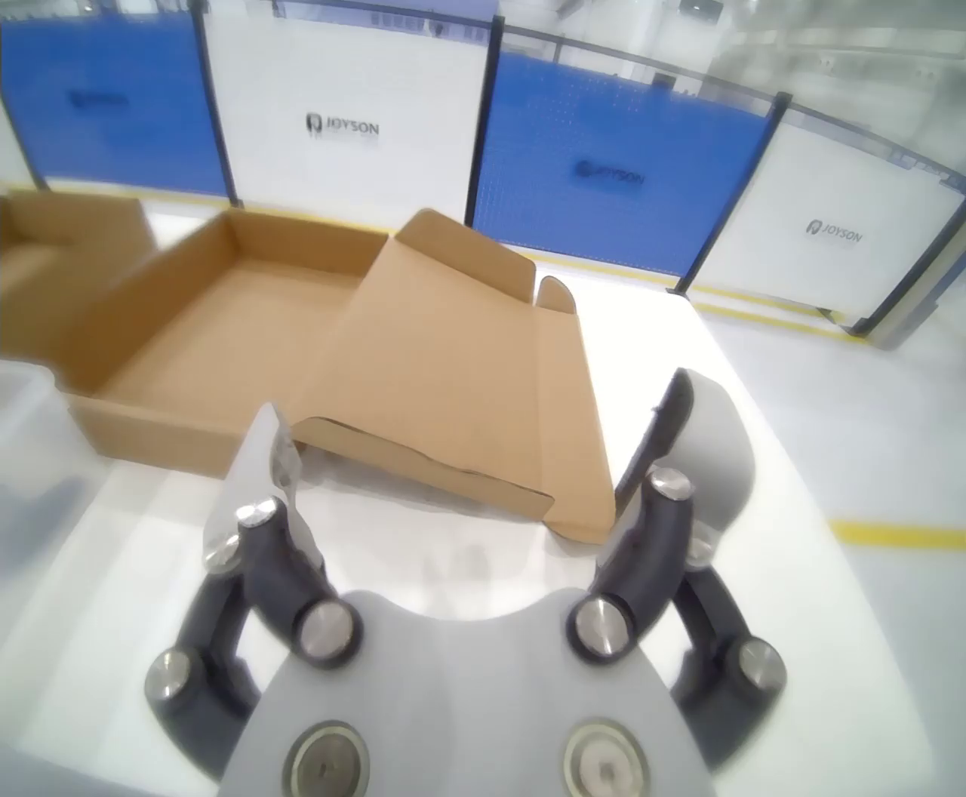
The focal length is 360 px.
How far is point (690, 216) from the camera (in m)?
2.168
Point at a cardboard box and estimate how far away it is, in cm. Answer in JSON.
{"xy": [410, 355], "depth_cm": 33.3}
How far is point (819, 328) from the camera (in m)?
2.537
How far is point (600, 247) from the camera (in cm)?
233.3
